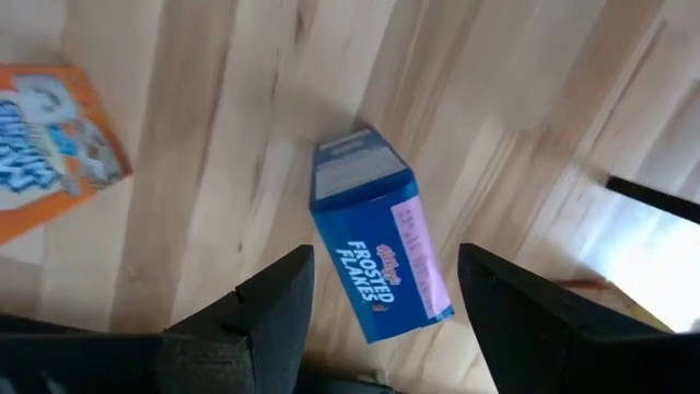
Give me the depth of the point at column 373, row 80. (in centimetres) Number only.
23.7

At what distance from the camera does the point at column 95, row 203 appear? (in centimetres) Number only.
24.8

What's the z-distance of the point at column 221, row 59 from the camera? (in centimetres) Number only.
22.5

